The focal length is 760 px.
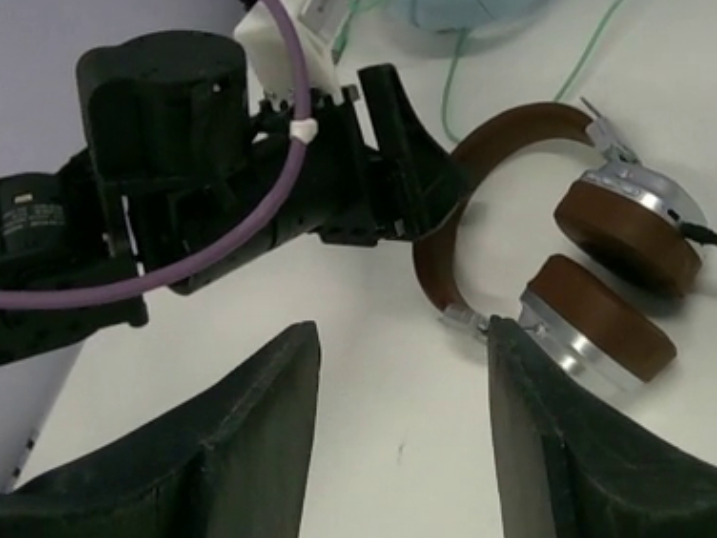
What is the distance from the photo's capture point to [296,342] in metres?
0.132

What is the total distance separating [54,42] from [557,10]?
0.512m

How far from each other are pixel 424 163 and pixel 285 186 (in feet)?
0.340

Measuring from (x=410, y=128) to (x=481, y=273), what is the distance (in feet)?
0.401

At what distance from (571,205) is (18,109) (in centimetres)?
59.7

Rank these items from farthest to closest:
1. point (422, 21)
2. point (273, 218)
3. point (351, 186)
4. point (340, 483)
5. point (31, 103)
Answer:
1. point (31, 103)
2. point (422, 21)
3. point (340, 483)
4. point (351, 186)
5. point (273, 218)

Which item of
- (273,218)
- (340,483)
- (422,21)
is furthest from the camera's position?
(422,21)

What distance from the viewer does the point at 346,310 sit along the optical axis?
55.6cm

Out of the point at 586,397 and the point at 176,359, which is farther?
the point at 176,359

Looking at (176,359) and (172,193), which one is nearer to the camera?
(172,193)

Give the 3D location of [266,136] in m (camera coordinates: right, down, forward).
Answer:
(-0.044, -0.064, 0.366)

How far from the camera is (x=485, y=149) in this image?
19.74 inches

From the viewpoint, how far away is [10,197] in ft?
1.144

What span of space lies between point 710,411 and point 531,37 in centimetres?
30.0

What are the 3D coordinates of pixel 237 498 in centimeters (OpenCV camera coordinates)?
(-1.3, 2.6, 8.7)

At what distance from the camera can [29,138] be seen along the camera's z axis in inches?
30.46

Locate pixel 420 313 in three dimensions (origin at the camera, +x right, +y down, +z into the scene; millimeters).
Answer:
(42, 30, 508)

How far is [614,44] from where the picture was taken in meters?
0.481

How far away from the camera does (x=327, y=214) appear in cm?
40.7

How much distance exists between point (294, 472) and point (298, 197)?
0.273m

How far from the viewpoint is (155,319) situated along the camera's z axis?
715 millimetres

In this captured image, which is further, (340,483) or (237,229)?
(340,483)

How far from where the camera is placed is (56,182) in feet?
1.175
